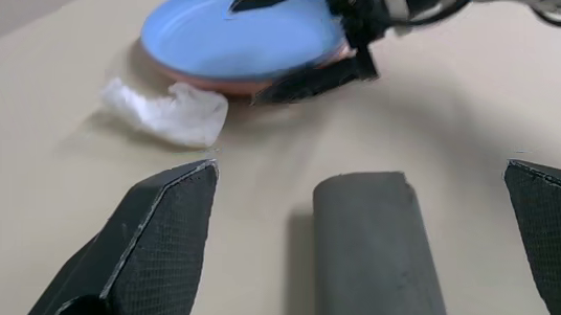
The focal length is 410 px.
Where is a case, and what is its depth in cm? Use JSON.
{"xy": [375, 283], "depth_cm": 18.5}
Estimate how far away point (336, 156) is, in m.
0.295
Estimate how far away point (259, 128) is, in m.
0.316
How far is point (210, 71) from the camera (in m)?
0.355
